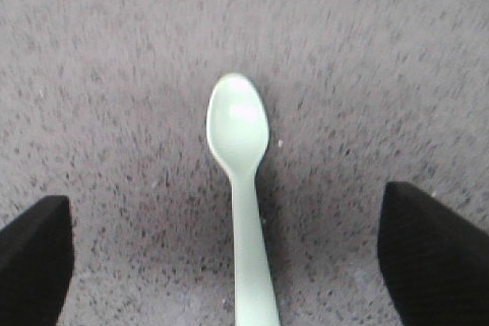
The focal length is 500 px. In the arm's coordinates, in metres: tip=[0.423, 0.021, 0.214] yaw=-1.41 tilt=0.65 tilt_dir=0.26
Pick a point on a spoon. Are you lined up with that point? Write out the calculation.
Spoon: pixel (236, 122)
Going straight down, the gripper lands at: (236, 227)
Offset right in the image: about 0.001 m
Offset up in the image: about 0.056 m
Image right, in the arm's axes = (cos(yaw), sin(yaw)) = (cos(-1.41), sin(-1.41)) = (0.160, -0.987)
Image up, in the arm's axes = (-sin(yaw), cos(yaw)) = (0.987, 0.160)
Move = offset right * image right + offset up * image up = 0.001 * (0.160, -0.987) + 0.056 * (0.987, 0.160) = (0.055, 0.008) m
New position = tip + move = (0.423, 0.021) + (0.055, 0.008) = (0.478, 0.029) m
Distance to move = sqrt(0.055^2 + 0.008^2) = 0.056 m
Lined up (within 0.02 m)? 0.056 >= 0.02, so no
